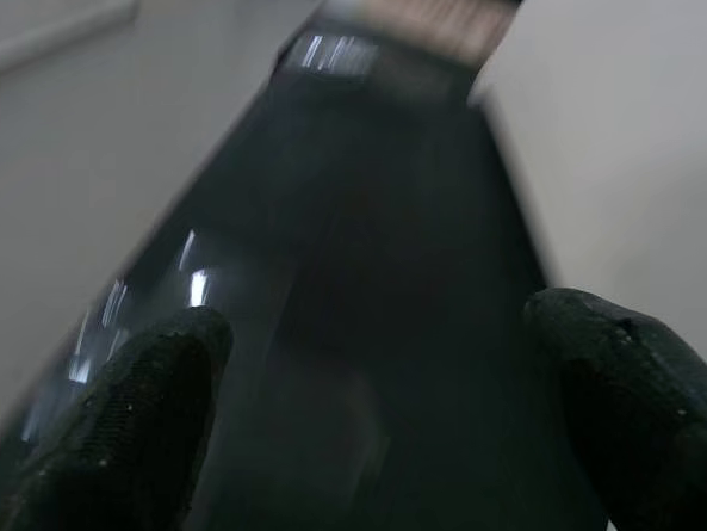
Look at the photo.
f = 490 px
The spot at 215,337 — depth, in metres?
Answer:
About 0.090 metres.
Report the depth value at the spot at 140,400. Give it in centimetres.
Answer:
I'd say 6.6 centimetres.
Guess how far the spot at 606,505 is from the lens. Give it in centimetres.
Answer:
7.5 centimetres or so.
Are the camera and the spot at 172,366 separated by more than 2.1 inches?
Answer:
yep
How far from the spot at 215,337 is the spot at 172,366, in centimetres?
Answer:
About 1.8 centimetres, straight-line.
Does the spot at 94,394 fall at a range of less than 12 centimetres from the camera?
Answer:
yep
